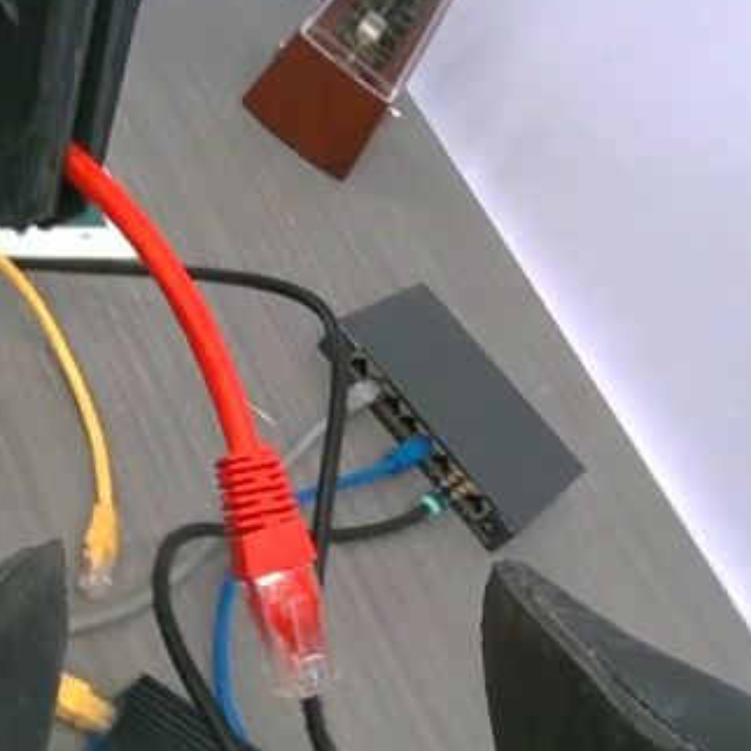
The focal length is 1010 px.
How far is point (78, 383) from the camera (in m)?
0.469
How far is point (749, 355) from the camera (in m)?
0.684
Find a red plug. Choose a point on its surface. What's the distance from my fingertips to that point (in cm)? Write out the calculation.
Where the fingertips would meet: at (264, 572), depth ~ 14.9 cm
Red plug: at (269, 542), depth ~ 17.3 cm
Ahead = object depth - fingertip depth = 17.3 - 14.9 = 2.4 cm
Right of the fingertips ~ 0.0 cm
Down from the fingertips ~ -0.2 cm
Total distance = sqrt(ahead**2 + right**2 + down**2) = sqrt(2.4**2 + 0.0**2 + (-0.2)**2) = 2.4 cm
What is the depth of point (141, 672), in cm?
41.1
